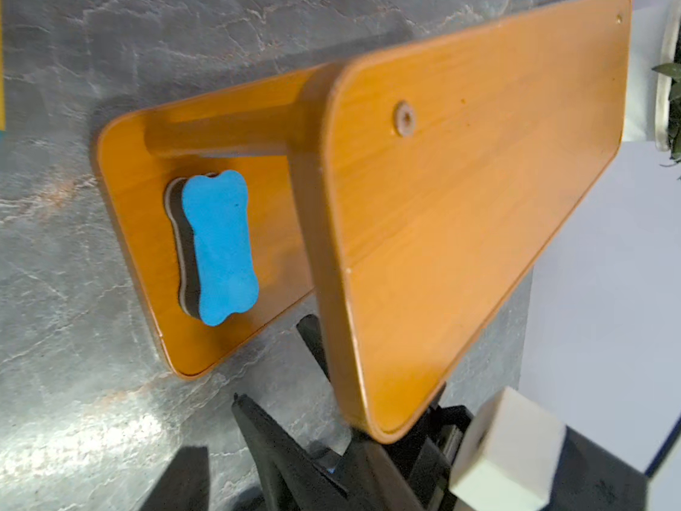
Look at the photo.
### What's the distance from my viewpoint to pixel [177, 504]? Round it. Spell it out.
Eight centimetres

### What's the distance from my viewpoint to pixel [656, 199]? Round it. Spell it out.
Sixty-seven centimetres

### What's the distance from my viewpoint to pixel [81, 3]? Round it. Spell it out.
Sixteen centimetres

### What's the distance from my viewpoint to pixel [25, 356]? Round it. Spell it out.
Sixteen centimetres

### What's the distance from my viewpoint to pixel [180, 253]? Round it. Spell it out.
Nineteen centimetres

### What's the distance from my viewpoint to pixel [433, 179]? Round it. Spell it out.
Twelve centimetres

